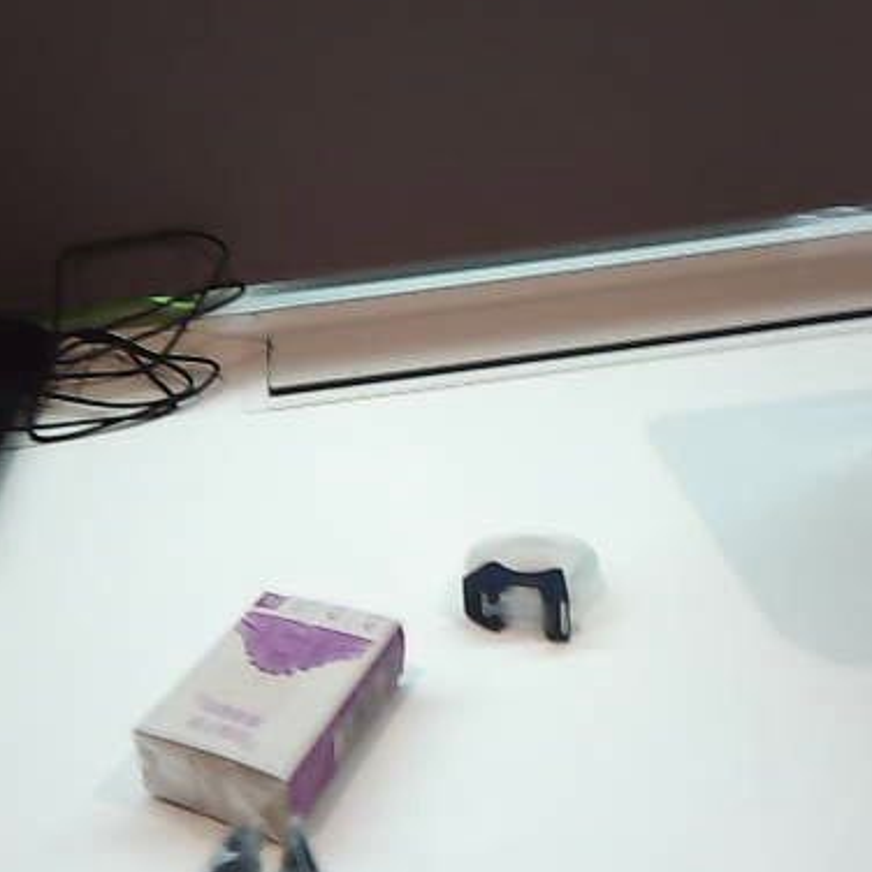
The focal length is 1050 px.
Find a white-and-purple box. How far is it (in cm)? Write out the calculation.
Position in the image: (256, 729)
Edge pixels: (193, 809), (343, 608)
Apparent span = √((343 − 193)² + (809 − 608)²) = 251 px
Physical span ≈ 7.7 cm
Distance from the camera = focal length × physical span ÷ apparent span = 1050 × 7.7 ÷ 251 = 32.2 cm
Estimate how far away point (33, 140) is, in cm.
62.4
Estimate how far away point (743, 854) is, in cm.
27.8
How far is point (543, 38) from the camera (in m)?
0.62
